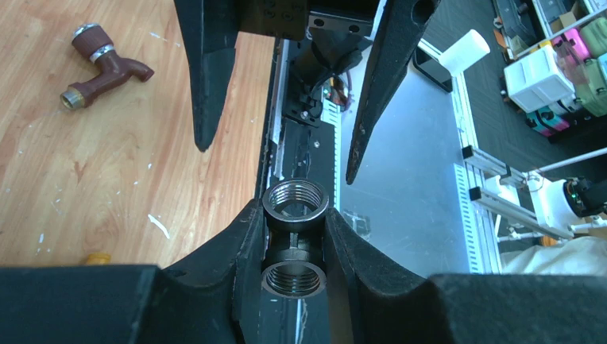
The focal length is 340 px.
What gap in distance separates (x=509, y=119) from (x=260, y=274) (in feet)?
12.75

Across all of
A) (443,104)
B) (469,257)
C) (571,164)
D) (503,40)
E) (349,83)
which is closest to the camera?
(349,83)

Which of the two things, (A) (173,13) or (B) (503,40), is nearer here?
(A) (173,13)

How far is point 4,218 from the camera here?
30.3 centimetres

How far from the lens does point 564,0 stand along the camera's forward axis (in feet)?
12.59

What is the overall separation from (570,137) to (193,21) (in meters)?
4.85

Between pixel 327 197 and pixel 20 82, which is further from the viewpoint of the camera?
pixel 20 82

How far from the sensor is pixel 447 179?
0.75m

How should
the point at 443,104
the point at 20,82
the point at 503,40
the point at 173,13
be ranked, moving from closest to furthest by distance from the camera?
the point at 20,82 < the point at 173,13 < the point at 443,104 < the point at 503,40

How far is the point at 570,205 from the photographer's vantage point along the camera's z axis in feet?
2.83

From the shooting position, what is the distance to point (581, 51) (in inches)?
134.07

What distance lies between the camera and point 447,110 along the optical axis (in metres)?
0.87

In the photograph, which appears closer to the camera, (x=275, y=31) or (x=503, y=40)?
(x=275, y=31)

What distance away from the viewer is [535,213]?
893 millimetres

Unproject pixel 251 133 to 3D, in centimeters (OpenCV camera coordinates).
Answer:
(-7.6, -5.5, 49.6)

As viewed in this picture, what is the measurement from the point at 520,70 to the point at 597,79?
0.64 metres

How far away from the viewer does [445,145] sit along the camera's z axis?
80.0 cm

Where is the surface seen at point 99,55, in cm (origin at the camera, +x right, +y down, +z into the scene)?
(-22.8, -13.0, 37.4)

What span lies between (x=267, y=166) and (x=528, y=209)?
764 mm

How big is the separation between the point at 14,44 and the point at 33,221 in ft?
0.64

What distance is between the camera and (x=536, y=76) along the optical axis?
10.874 feet

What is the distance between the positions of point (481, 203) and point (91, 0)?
82.3 centimetres

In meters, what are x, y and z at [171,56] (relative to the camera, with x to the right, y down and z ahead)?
(-0.181, -0.159, 0.462)
